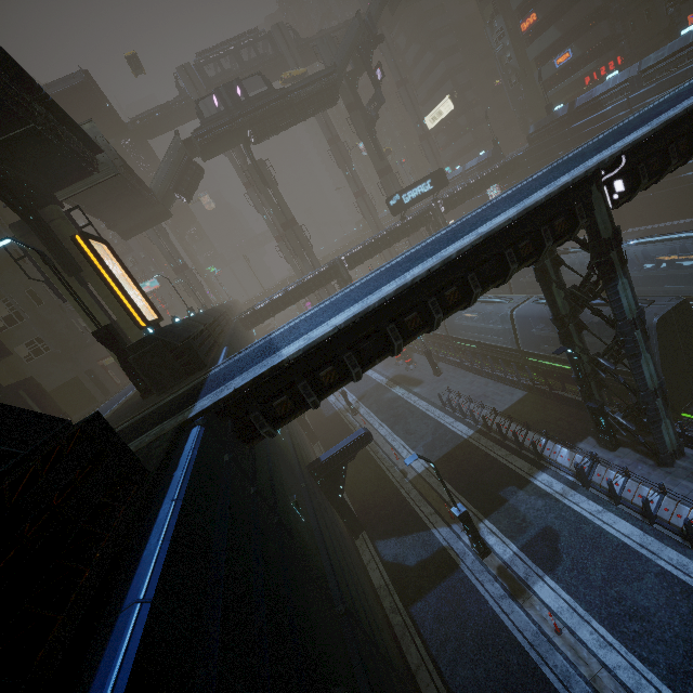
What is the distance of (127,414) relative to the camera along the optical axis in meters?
12.3

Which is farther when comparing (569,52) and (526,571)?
(569,52)

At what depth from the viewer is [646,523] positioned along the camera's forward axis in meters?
12.3

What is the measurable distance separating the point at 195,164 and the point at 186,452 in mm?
41164

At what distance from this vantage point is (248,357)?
977 cm

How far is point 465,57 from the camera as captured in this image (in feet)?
195

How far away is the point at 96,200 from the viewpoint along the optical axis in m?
29.0

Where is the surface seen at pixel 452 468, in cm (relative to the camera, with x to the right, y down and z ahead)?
(589, 680, 1933)

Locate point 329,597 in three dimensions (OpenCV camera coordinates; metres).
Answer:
(-0.42, 6.25, 8.64)

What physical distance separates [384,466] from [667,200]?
36095 mm

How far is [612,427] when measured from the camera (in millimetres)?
15078

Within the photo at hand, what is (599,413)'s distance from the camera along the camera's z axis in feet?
48.4

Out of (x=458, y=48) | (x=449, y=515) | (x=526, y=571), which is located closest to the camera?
(x=526, y=571)

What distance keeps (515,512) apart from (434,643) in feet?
20.0

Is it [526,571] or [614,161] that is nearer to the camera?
[614,161]

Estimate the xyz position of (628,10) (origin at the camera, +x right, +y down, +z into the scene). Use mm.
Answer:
(29891, -35629, 36719)

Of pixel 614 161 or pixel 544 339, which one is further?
pixel 544 339

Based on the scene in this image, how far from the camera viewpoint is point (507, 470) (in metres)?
17.3

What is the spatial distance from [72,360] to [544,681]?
32.0 metres

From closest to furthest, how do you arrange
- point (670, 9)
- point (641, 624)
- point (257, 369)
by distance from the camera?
point (257, 369) < point (641, 624) < point (670, 9)

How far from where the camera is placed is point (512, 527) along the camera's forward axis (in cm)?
1462

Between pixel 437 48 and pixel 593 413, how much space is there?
68193mm

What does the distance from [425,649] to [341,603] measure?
6305 millimetres
